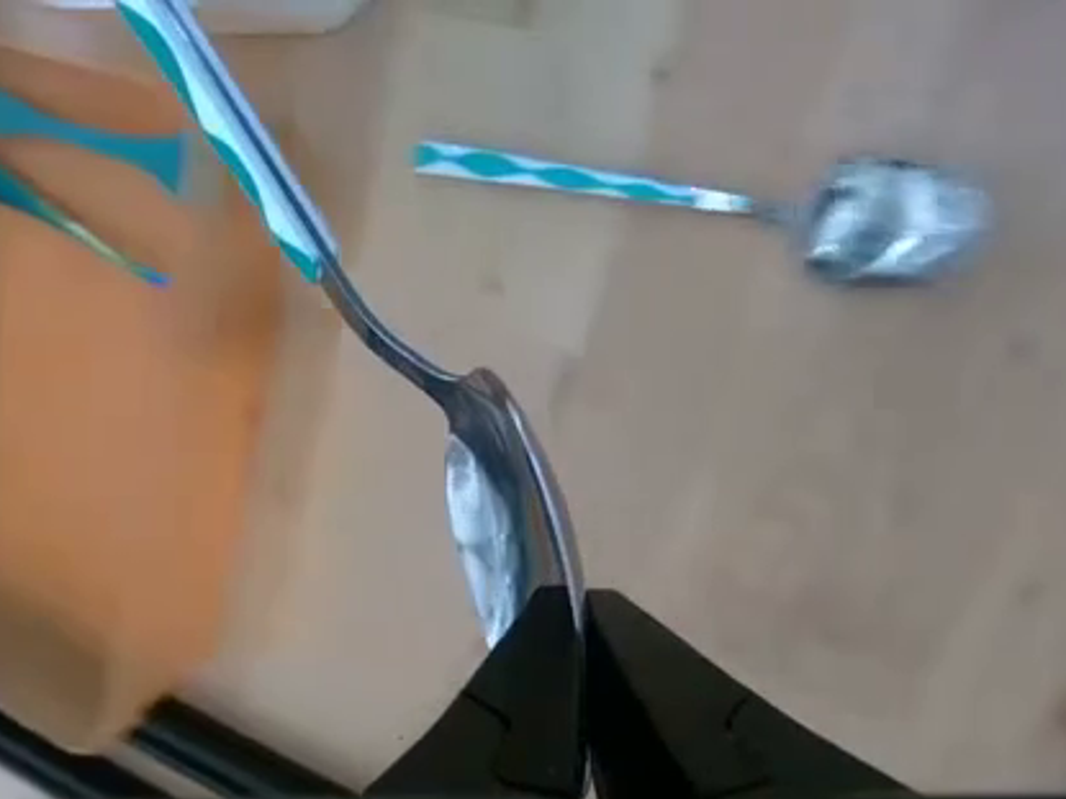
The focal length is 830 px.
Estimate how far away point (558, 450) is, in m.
0.298
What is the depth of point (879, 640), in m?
0.271
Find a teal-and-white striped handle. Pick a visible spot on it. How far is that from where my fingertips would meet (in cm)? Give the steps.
Where the fingertips would meet: at (569, 616), depth ≈ 11.0 cm
Teal-and-white striped handle: at (443, 158), depth ≈ 28.8 cm
Ahead = object depth - fingertip depth = 28.8 - 11.0 = 17.8 cm
Right of the fingertips ≈ -2.7 cm
Down from the fingertips ≈ -12.8 cm
Straight-line distance = √(ahead² + right² + down²) = √(17.8² + (-2.7)² + (-12.8)²) = 22.1 cm
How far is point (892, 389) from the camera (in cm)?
25.2
